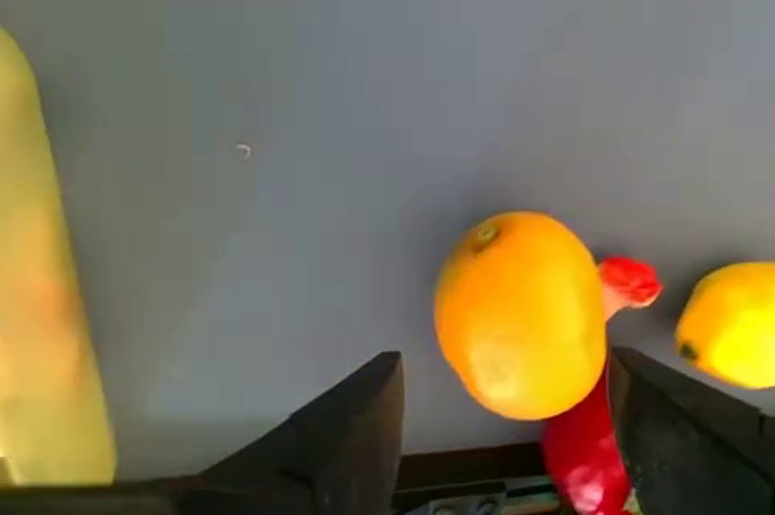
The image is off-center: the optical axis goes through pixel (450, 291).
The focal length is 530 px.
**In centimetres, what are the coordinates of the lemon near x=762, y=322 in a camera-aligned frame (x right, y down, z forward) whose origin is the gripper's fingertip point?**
[10.6, -0.6, 8.4]

